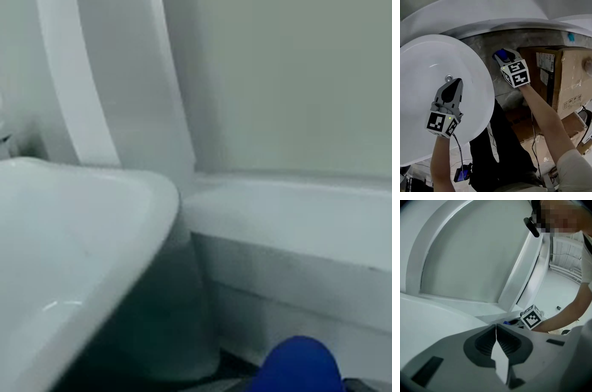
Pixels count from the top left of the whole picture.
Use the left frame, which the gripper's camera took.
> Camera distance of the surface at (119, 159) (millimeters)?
514mm.
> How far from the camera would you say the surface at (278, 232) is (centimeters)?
30.7cm.
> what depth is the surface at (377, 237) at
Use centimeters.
23.1cm.
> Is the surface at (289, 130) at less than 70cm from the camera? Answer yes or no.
Yes.
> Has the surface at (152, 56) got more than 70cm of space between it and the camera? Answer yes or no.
No.
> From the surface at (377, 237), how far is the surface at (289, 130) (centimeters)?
24.5cm.
